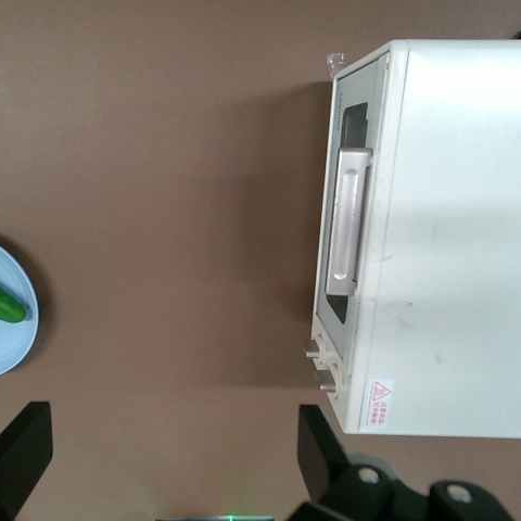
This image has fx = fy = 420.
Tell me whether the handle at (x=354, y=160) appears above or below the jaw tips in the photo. above
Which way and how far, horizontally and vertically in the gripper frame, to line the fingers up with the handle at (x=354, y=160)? 13.3 cm right, 11.3 cm up
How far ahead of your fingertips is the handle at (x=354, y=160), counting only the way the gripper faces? 21.7 cm
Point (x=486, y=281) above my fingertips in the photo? yes
